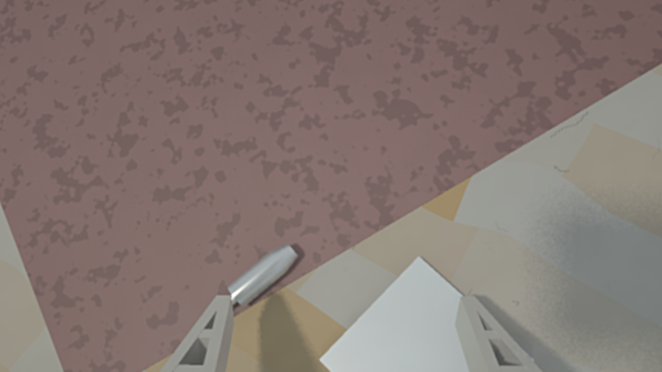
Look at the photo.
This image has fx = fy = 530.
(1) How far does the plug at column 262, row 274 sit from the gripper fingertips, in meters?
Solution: roughly 0.033 m
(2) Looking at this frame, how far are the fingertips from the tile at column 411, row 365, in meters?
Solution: I'd put it at 0.029 m.
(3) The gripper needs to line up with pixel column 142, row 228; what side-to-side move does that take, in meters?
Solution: Estimate: 0.074 m to the left.
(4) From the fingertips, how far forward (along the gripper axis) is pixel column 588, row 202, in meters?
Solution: I'd say 0.027 m.
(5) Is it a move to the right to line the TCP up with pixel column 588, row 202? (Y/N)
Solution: Y.
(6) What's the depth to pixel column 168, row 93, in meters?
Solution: The camera is 0.211 m from pixel column 168, row 93.
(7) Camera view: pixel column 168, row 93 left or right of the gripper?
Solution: Left!
